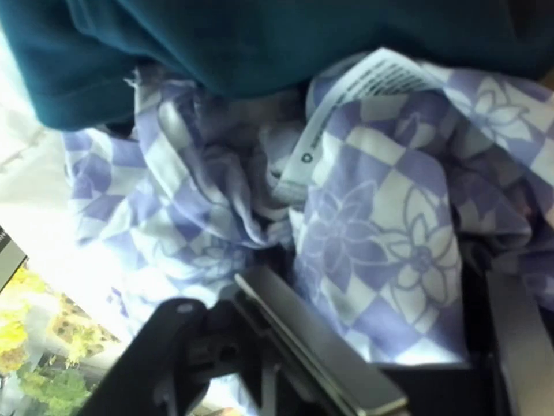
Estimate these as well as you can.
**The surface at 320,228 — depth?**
~13.0 centimeters

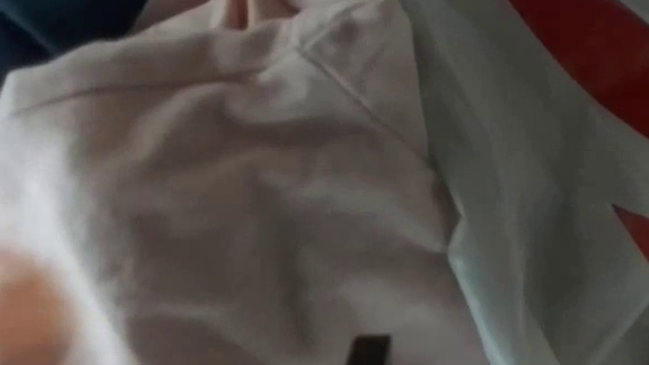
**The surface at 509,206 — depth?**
~18.2 centimeters

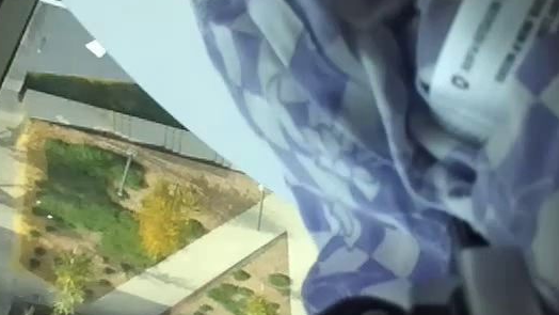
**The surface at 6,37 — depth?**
~121.5 centimeters

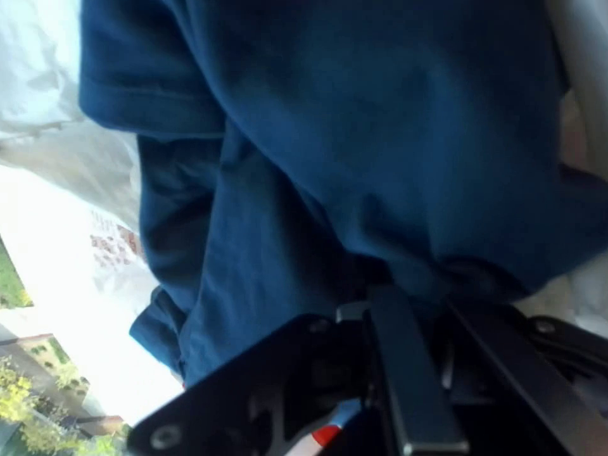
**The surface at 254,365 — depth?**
~10.1 centimeters

